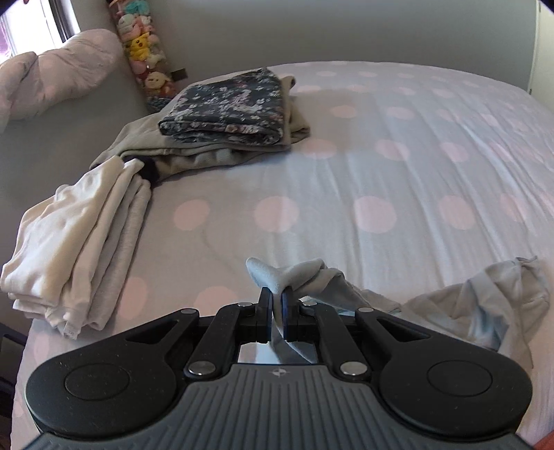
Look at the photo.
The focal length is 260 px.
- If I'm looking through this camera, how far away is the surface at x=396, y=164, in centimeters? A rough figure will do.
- approx. 42 centimeters
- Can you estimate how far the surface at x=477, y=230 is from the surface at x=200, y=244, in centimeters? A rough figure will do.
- approx. 43 centimeters
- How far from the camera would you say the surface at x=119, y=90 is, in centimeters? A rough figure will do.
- approx. 128 centimeters
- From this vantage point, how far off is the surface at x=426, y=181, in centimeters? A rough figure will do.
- approx. 38 centimeters
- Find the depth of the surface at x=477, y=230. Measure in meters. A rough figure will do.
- approx. 0.31 meters
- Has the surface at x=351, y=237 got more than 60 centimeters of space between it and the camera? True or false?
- false
